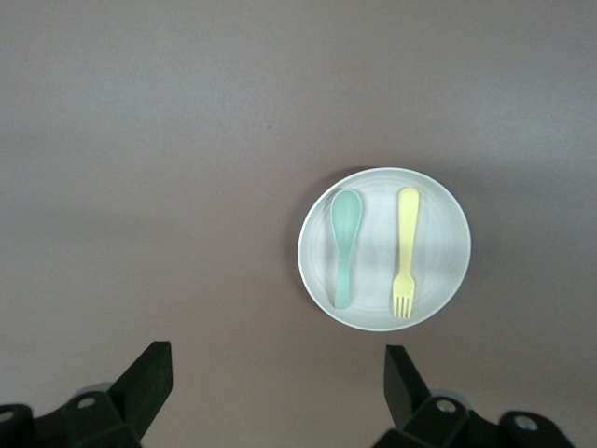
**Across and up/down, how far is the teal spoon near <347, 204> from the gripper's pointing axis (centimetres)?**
Right by 6.3 centimetres, then up by 6.6 centimetres.

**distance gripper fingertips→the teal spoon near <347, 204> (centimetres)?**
27.4 centimetres.

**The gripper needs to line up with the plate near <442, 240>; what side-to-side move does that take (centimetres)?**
Right by 17.9 centimetres.

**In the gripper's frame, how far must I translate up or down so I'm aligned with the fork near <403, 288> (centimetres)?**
Down by 3.7 centimetres.

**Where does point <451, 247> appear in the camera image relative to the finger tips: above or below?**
Above.

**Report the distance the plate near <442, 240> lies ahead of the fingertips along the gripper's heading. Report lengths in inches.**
10.7 inches.

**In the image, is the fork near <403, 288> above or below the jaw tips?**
Above.

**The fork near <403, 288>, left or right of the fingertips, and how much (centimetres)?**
Right by 13.5 centimetres.

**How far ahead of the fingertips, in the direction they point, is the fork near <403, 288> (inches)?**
11.0 inches.

